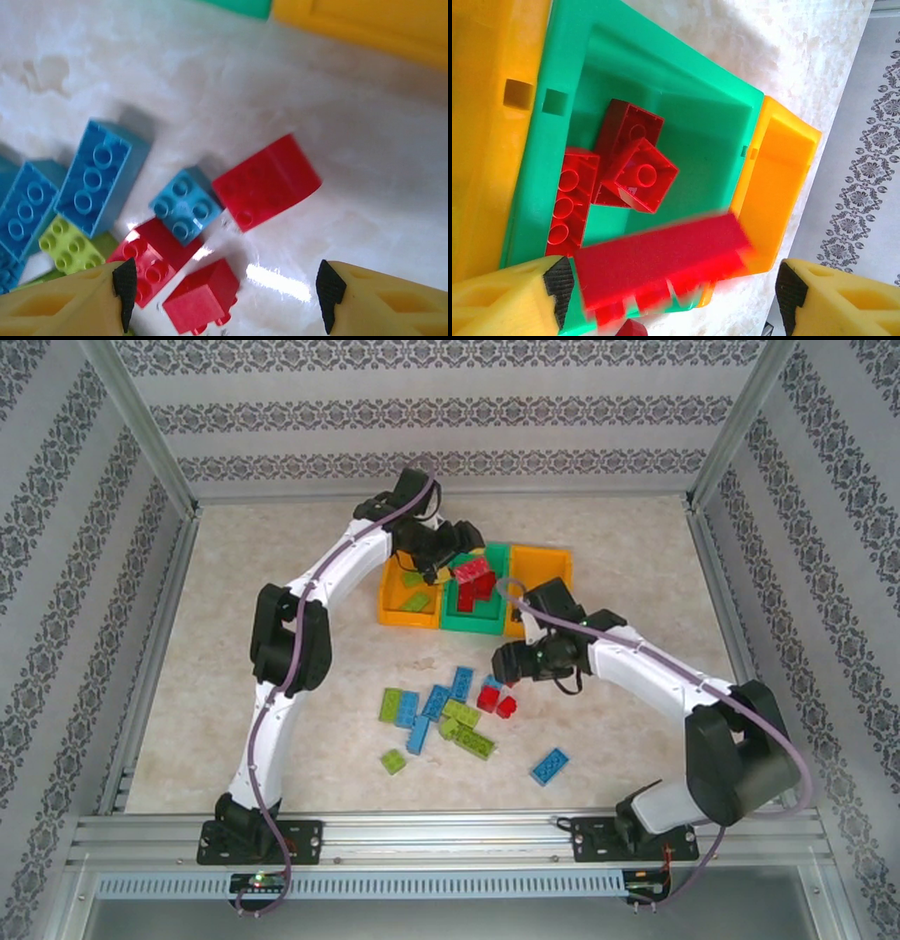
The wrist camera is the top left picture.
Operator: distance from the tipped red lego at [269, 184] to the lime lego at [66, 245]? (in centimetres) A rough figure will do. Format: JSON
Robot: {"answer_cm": 13}
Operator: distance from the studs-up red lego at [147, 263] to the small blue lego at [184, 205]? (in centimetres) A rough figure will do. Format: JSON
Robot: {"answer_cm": 3}
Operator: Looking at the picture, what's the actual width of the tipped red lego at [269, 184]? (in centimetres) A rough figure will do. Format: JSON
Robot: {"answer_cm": 3}
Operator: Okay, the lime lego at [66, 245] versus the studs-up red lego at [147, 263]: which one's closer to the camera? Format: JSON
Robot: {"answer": "studs-up red lego"}
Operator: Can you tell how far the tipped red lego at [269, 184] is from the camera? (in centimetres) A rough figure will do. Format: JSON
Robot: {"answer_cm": 14}
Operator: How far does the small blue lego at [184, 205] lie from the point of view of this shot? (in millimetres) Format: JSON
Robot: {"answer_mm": 149}
